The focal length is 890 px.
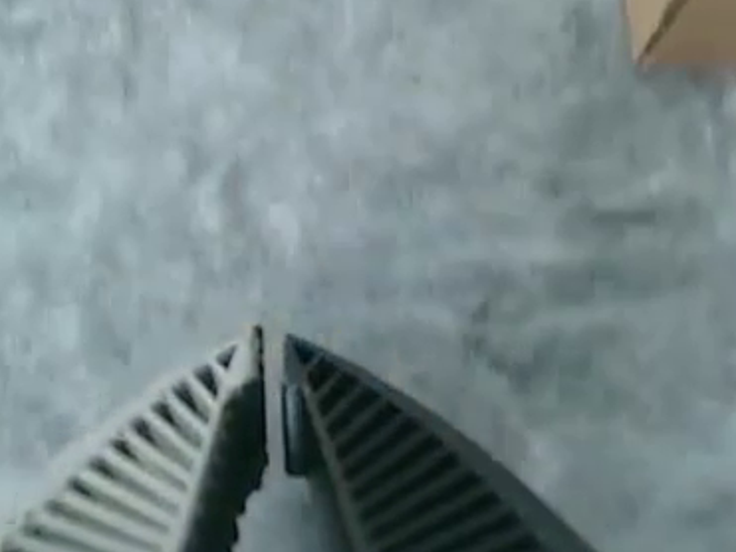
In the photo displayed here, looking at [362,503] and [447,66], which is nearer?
[362,503]

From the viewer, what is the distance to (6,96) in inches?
7.25

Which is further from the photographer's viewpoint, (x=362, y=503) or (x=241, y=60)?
(x=241, y=60)

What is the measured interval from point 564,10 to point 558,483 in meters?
0.104

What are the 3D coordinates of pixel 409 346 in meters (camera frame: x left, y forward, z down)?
(-0.008, 0.170, 0.013)

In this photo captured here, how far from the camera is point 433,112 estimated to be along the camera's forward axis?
189 mm

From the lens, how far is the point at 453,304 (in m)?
0.174

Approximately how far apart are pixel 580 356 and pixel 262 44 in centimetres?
9.4

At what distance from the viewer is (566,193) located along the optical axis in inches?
7.18

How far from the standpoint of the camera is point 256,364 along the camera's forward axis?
122mm

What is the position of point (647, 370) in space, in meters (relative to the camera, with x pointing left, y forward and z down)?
(-0.053, 0.171, 0.018)

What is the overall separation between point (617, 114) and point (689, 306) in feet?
0.144

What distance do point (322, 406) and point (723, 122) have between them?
0.121m

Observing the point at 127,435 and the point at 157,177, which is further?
the point at 157,177

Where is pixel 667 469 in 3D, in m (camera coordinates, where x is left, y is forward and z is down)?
(-0.054, 0.163, 0.034)

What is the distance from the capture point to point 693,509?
0.161m

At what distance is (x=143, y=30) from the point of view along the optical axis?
192 mm

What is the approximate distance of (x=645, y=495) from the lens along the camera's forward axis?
161 mm

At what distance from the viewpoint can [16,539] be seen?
0.089m

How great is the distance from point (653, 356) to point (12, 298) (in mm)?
122

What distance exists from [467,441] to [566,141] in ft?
0.334
